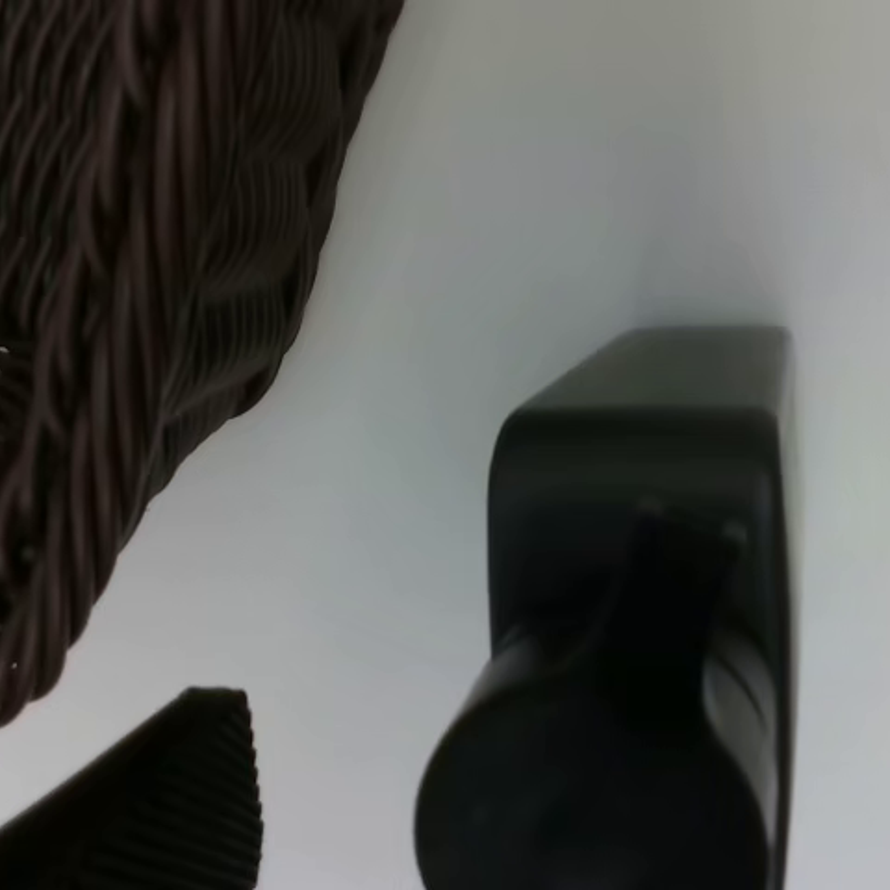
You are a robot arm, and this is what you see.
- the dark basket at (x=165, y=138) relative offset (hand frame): 5 centimeters left, then 6 centimeters up, then 2 centimeters forward
